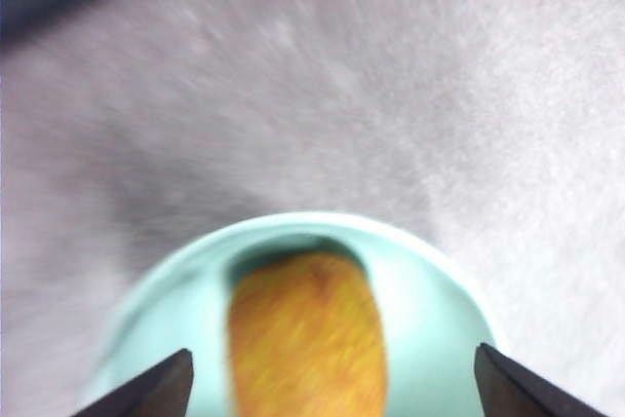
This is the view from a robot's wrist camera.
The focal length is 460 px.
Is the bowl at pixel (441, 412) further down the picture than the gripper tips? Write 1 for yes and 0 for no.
1.
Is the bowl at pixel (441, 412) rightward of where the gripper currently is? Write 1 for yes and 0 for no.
1
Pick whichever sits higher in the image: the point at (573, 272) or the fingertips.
In the image, the point at (573, 272) appears higher than the fingertips.
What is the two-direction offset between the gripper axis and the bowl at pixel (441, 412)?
The alignment correction needed for the bowl at pixel (441, 412) in the gripper frame is 43mm right and 62mm down.
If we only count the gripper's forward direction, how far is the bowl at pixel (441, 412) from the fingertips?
The approach depth from the fingertips to the bowl at pixel (441, 412) is about 54mm.
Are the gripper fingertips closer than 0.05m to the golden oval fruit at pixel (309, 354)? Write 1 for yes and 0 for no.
1
